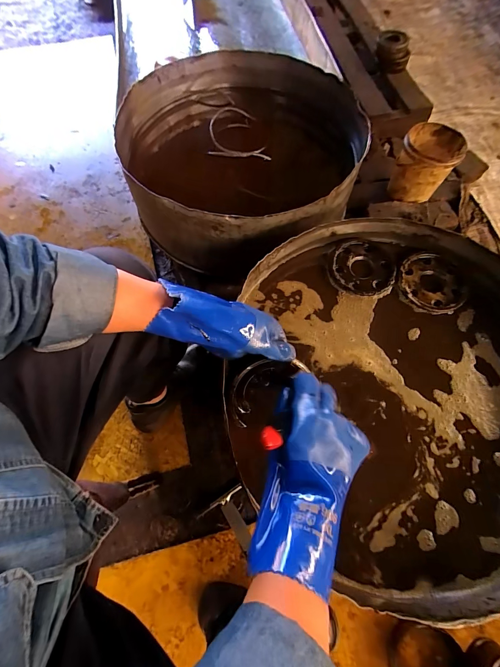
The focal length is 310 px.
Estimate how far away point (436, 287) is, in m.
0.536
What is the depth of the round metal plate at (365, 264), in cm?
55.9
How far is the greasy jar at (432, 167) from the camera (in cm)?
89.5
